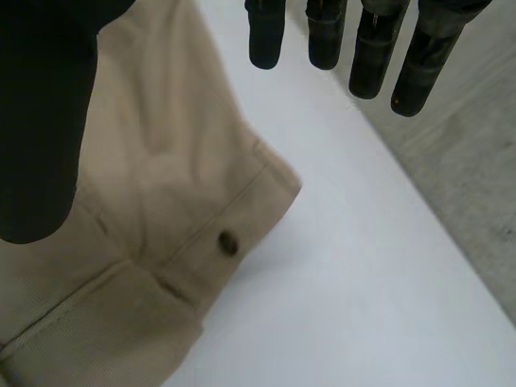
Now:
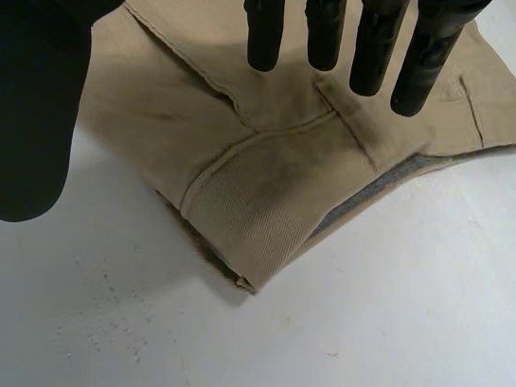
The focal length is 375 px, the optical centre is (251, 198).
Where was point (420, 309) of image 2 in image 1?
out of view
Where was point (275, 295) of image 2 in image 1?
out of view
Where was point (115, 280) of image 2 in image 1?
out of view
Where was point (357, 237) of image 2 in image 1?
out of view
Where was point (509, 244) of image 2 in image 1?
out of view
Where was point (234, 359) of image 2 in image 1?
out of view
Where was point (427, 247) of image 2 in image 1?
out of view
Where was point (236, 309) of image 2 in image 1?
out of view
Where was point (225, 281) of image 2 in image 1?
out of view
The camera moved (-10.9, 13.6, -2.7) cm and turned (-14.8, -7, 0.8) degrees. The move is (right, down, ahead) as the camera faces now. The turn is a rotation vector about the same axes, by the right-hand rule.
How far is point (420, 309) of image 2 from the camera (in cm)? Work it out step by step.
In image 1: out of view, so can't triangulate
Depth: about 19.8 cm
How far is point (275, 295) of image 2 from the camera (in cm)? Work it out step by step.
In image 1: out of view, so can't triangulate
Depth: about 15.8 cm
